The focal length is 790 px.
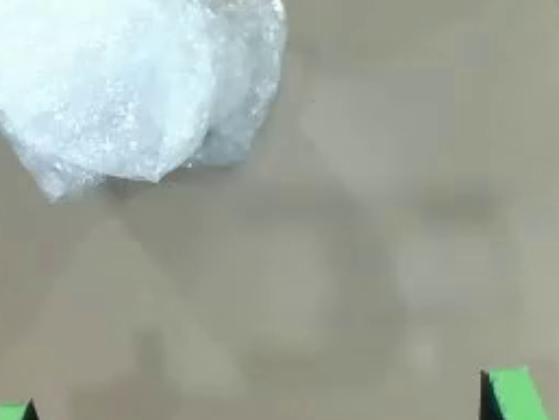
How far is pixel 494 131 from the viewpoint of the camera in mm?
244

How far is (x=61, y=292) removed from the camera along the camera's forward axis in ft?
0.845

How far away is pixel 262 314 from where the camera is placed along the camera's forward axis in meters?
0.249

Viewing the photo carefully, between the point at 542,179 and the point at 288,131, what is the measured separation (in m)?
0.083

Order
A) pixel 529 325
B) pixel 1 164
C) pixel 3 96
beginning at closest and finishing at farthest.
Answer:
pixel 3 96 → pixel 529 325 → pixel 1 164

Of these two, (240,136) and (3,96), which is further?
(240,136)

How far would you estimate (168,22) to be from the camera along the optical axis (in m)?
0.177

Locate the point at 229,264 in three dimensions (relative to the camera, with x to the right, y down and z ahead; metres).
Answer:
(-0.016, 0.017, 0.252)

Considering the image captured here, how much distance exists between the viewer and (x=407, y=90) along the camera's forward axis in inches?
9.78

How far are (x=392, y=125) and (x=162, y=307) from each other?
9.5cm

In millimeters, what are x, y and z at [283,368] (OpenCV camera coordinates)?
(2, 50, 247)

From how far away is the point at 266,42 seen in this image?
0.789 ft

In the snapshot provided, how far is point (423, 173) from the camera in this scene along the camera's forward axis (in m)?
0.246

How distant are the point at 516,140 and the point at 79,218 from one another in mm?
145

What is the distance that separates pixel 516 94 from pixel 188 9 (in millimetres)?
117

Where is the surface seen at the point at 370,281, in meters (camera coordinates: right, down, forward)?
(0.029, 0.023, 0.246)

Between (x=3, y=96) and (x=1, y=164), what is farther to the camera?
(x=1, y=164)

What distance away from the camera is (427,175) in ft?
0.807

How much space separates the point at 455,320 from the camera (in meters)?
0.242

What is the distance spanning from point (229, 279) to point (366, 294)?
44 mm

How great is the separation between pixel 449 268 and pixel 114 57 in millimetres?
125

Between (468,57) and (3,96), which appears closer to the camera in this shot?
(3,96)

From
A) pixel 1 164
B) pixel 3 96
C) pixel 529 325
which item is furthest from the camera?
pixel 1 164
